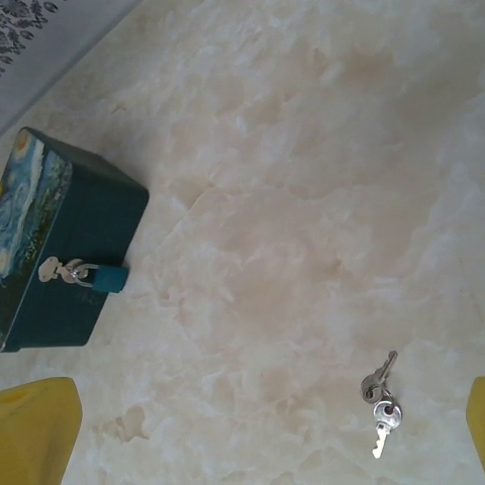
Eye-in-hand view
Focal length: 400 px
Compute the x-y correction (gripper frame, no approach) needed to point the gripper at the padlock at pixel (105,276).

left 145 mm, down 102 mm

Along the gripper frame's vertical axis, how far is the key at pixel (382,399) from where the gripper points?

down 92 mm

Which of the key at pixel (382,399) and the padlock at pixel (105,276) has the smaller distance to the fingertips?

key

